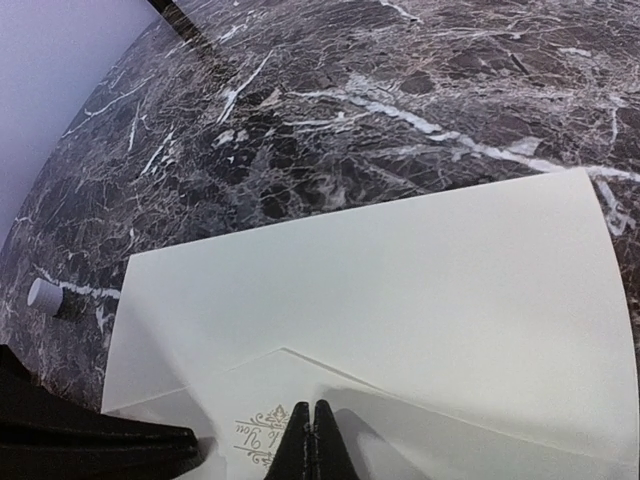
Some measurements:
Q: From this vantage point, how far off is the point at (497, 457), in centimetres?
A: 7.2 cm.
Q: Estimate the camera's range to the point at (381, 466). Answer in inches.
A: 3.3 in.
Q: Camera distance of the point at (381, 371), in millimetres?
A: 96 mm.
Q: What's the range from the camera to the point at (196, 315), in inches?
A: 5.4 in.
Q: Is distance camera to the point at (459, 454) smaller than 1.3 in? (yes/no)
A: No.
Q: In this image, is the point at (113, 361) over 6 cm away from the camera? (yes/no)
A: Yes.
